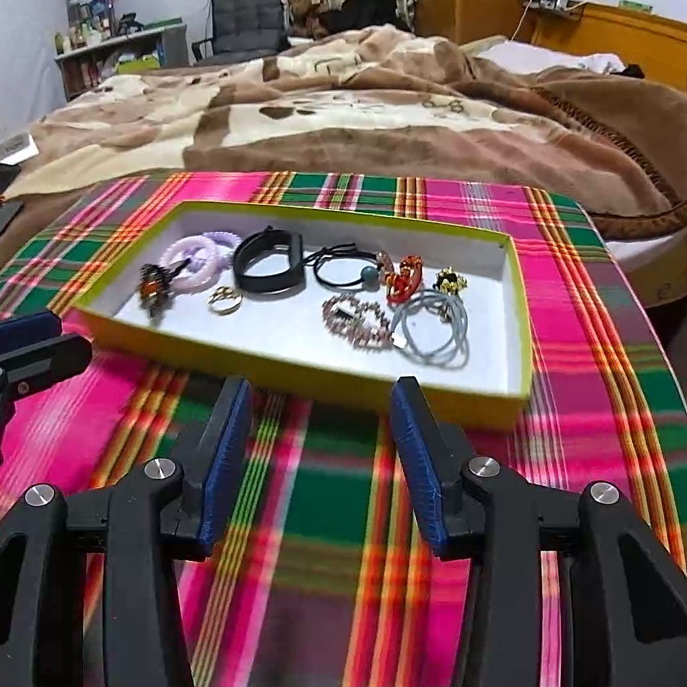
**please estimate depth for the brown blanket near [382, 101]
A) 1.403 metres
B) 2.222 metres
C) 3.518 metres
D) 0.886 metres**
D) 0.886 metres

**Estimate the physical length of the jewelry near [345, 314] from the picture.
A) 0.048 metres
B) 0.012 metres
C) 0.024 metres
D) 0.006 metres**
A) 0.048 metres

